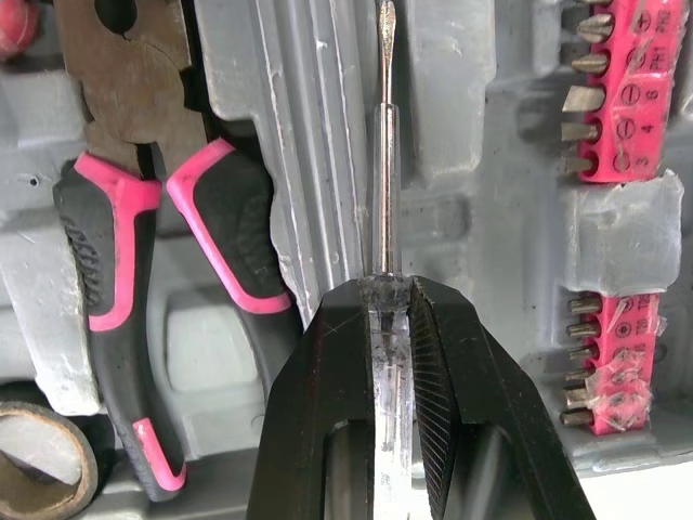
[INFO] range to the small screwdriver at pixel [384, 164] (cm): 10.1
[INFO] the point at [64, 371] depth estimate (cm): 11.5
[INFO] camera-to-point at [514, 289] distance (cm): 12.6
